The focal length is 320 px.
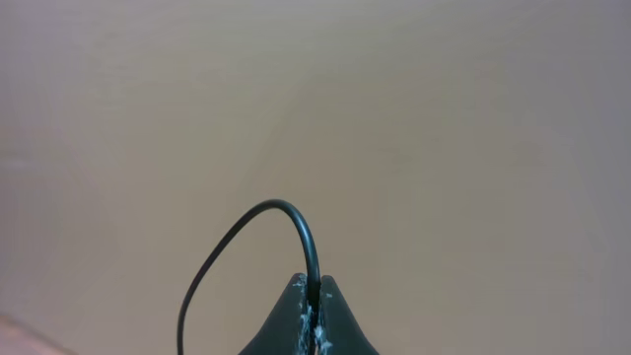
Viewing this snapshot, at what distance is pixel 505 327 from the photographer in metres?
0.31

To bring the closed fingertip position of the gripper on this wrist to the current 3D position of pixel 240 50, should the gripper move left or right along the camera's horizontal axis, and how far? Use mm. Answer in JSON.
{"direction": "left", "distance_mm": 62}

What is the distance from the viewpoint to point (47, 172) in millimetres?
329

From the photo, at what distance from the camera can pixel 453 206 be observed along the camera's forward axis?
11.16 inches

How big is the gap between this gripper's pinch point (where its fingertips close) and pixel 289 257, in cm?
23.2

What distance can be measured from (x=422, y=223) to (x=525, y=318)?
14.2cm

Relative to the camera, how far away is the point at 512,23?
0.774 ft

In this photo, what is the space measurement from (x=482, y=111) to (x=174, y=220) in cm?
30.4

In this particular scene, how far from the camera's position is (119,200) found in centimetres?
32.7

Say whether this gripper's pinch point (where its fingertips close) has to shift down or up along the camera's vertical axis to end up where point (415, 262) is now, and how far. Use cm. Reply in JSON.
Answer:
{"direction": "down", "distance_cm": 4.6}

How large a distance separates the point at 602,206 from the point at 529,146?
8.3 cm

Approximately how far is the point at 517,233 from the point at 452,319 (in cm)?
10.8

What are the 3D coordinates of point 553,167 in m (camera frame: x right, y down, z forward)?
(0.197, -0.010, 0.263)

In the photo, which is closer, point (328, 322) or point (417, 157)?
point (328, 322)

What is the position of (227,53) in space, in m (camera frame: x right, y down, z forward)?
(-0.075, -0.105, 0.267)

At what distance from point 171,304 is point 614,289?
17.48 inches

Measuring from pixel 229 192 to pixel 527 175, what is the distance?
266 mm

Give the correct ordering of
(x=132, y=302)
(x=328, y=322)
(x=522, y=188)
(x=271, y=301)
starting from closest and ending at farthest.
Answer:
(x=328, y=322), (x=522, y=188), (x=271, y=301), (x=132, y=302)

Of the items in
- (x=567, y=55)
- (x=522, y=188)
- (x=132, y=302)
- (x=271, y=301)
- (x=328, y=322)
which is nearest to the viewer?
(x=328, y=322)

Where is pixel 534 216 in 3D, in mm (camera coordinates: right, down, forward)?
(191, 33, 277)

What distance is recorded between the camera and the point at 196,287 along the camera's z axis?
0.35 meters

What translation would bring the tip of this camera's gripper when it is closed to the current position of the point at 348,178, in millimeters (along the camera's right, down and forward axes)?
(30, -33, 192)

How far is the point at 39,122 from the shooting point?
31.1cm

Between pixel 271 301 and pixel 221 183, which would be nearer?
pixel 221 183

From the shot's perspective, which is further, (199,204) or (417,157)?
(199,204)

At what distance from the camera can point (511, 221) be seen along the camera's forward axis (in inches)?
11.04

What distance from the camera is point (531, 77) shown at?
245 millimetres
